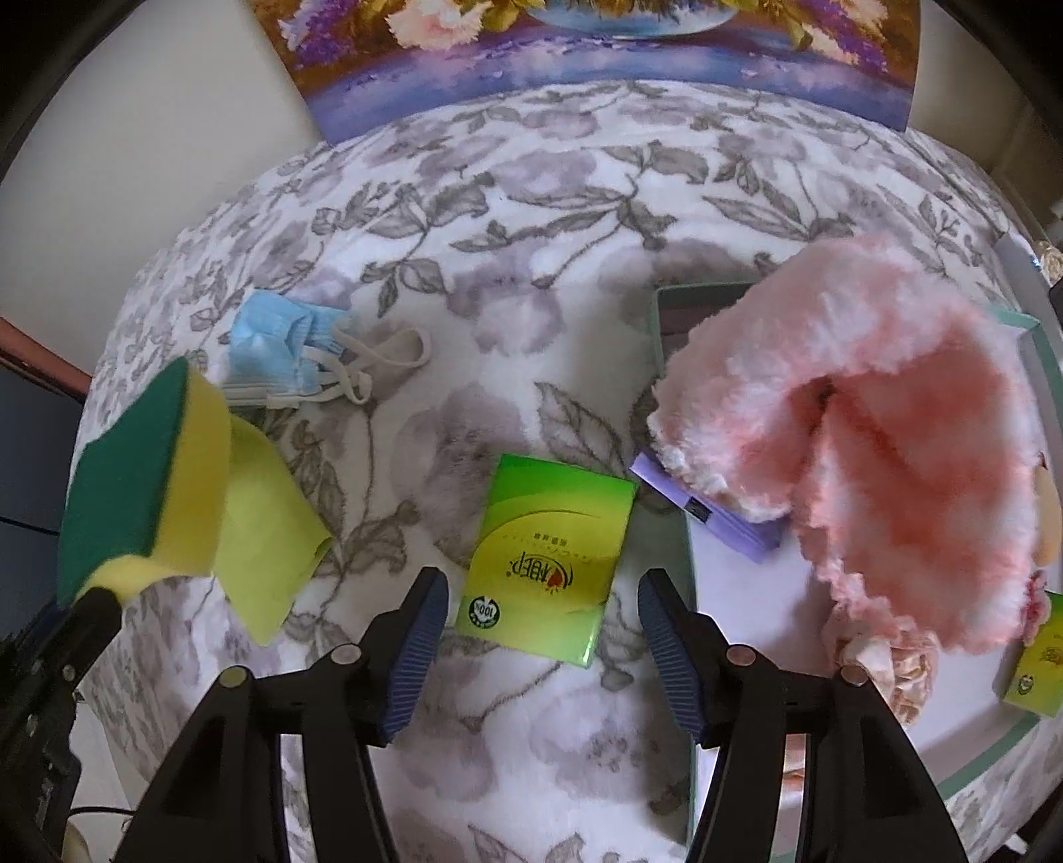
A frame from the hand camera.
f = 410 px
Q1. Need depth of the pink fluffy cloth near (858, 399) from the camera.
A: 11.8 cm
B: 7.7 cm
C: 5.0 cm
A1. B: 7.7 cm

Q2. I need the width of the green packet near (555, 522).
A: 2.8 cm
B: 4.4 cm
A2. B: 4.4 cm

